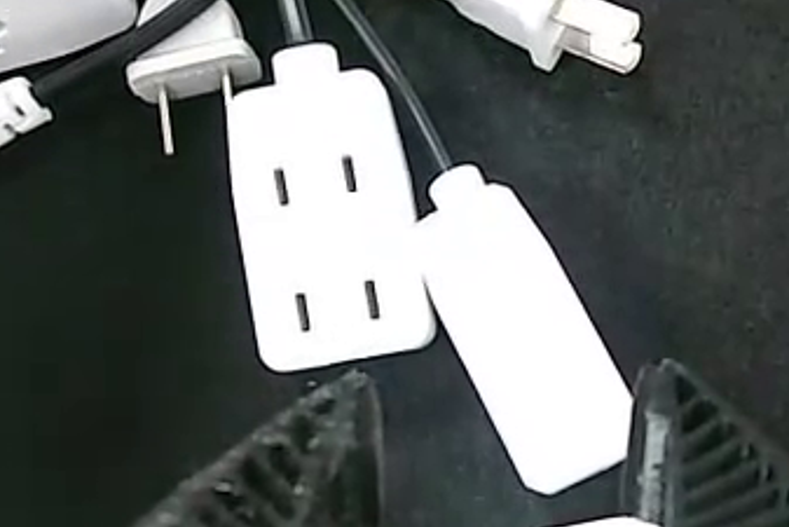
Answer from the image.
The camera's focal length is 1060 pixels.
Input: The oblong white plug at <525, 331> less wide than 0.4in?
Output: Nope.
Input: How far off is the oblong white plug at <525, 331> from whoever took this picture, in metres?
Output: Around 0.164m.
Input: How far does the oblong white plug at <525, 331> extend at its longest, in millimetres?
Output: Around 55mm.
